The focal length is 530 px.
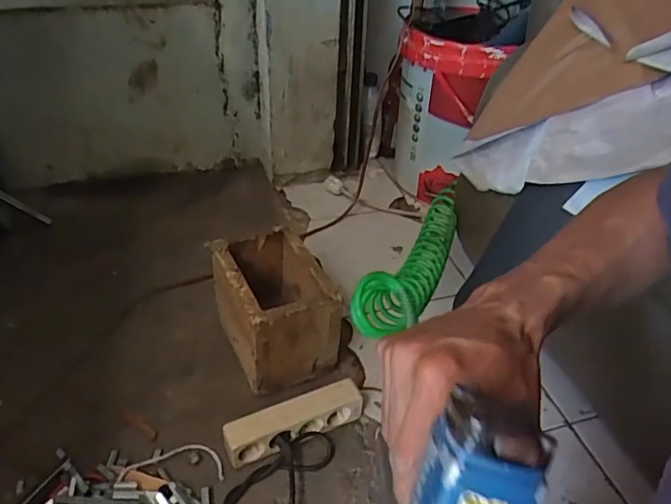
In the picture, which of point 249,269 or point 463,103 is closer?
point 249,269

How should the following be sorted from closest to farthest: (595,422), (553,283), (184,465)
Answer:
(553,283) < (184,465) < (595,422)

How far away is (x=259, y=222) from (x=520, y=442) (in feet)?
3.25

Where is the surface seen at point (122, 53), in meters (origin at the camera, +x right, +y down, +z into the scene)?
(-0.418, -0.388, 1.042)

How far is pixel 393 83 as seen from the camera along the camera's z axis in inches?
50.43

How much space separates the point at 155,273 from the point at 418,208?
1.958 ft

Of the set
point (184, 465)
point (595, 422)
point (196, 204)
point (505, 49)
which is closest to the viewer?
point (184, 465)

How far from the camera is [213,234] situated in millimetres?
1129

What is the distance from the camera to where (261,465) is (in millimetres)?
727

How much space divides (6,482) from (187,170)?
2.457 ft

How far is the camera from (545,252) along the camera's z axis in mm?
374

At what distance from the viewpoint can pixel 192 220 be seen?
44.86 inches

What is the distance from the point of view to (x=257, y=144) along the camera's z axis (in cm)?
126.5

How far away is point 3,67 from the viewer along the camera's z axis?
3.321 ft

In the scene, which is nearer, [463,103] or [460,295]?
[460,295]

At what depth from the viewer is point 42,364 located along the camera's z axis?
34.33 inches

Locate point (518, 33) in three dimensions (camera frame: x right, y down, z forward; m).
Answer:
(0.405, -0.484, 1.175)

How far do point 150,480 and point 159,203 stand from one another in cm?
63.0

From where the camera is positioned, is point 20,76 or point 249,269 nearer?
point 249,269

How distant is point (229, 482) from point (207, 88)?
0.81 metres

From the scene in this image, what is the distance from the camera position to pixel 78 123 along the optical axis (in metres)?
1.11

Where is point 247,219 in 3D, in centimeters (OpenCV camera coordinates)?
(-19.3, -7.2, 117.0)

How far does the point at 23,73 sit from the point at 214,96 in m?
0.37
